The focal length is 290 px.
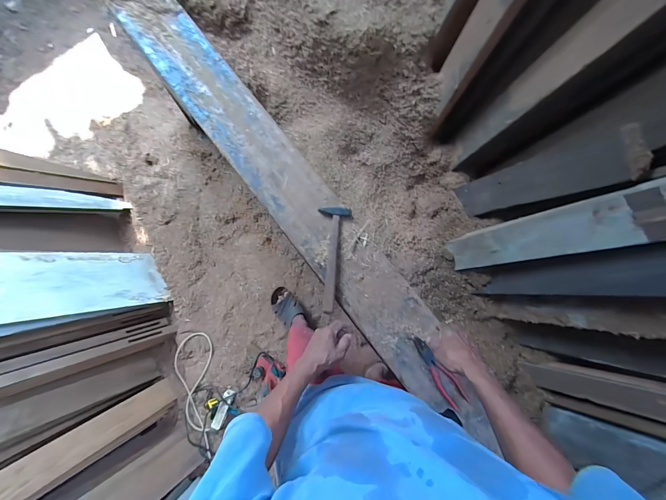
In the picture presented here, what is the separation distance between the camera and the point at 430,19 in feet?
2.881

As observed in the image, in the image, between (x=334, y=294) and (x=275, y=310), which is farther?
(x=275, y=310)

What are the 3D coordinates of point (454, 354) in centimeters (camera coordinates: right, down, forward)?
(23.7, 20.5, 56.6)

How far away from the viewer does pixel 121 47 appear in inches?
66.88

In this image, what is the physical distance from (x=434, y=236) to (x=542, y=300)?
0.418 metres

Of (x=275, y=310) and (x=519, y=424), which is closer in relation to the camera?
(x=519, y=424)

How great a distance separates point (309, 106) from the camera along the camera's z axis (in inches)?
44.67

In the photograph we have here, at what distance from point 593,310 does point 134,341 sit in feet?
5.361

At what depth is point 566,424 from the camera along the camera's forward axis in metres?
1.080

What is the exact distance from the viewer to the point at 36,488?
86.9cm

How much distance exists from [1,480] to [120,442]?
336mm

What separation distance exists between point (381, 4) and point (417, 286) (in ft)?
3.214

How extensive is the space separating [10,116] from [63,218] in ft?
3.250

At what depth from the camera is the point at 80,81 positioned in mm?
1638

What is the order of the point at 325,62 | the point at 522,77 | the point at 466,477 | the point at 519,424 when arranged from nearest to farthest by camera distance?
the point at 466,477 < the point at 519,424 < the point at 522,77 < the point at 325,62

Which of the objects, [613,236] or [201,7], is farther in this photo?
[201,7]

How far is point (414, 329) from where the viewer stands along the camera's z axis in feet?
2.445

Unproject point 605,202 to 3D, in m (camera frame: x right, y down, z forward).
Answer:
(0.619, -0.109, 0.658)

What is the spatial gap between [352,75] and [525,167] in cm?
64.3

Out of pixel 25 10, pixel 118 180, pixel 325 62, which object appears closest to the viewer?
pixel 325 62

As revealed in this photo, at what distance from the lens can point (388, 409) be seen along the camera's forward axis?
0.438 m

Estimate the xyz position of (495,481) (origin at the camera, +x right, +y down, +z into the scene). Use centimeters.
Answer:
(15.2, 21.7, 27.1)

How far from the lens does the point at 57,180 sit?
1.252 metres
